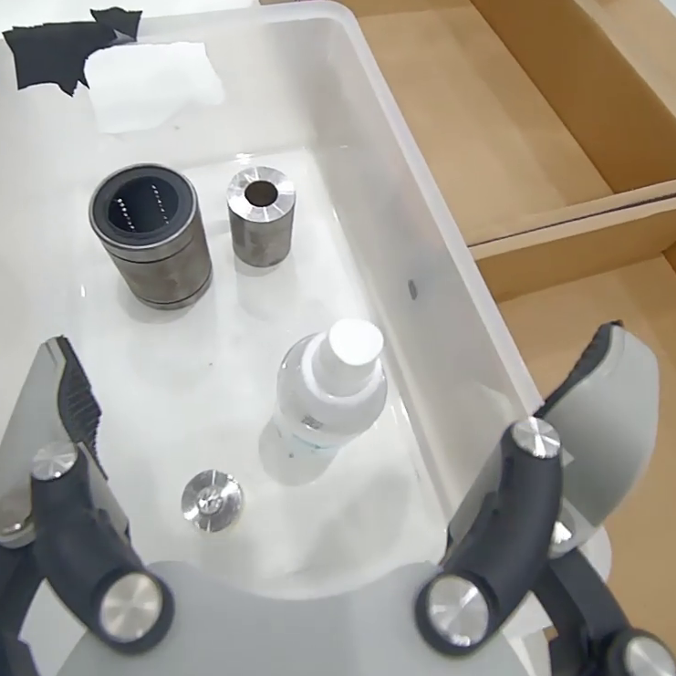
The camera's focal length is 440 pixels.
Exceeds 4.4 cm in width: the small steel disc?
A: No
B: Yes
A
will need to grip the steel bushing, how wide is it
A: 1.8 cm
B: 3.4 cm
B
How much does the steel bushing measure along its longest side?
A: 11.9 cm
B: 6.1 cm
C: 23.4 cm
B
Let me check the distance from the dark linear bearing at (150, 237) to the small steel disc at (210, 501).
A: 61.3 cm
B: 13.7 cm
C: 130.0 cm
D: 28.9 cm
B
